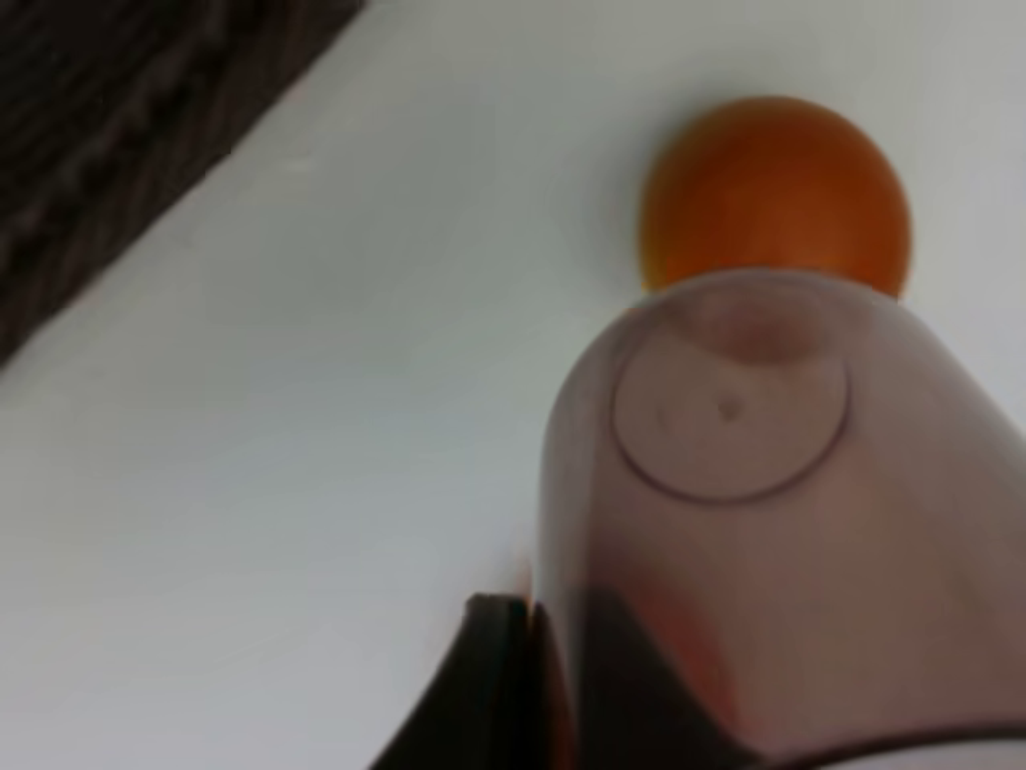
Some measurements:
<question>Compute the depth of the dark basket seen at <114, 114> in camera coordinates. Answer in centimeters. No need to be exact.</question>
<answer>26</answer>
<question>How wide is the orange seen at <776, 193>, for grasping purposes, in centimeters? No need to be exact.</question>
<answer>6</answer>
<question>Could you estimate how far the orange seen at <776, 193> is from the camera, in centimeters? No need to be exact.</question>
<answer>22</answer>
